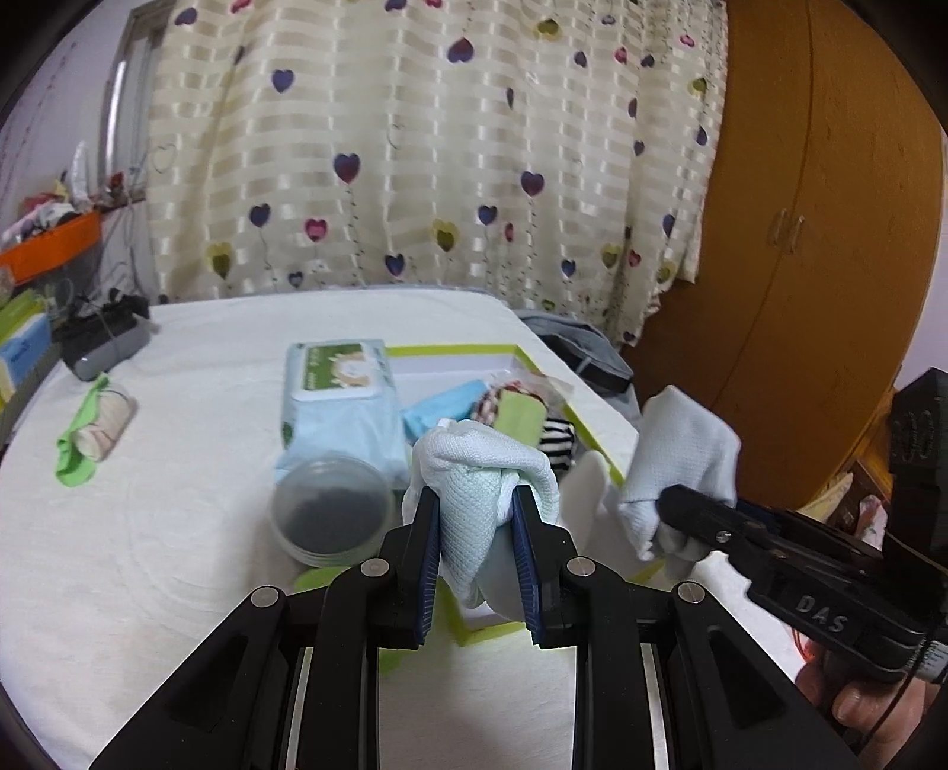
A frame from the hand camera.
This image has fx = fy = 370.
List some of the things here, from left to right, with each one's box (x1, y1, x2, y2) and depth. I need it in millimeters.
round clear plastic container: [271, 456, 398, 567], 178 mm
blue wet wipes pack: [276, 340, 409, 489], 231 mm
white box with green rim: [386, 344, 624, 644], 378 mm
blue cloth: [402, 380, 488, 445], 296 mm
light green cloth: [492, 391, 547, 448], 276 mm
gray bag: [517, 310, 640, 424], 823 mm
black and white striped cloth: [538, 418, 577, 474], 282 mm

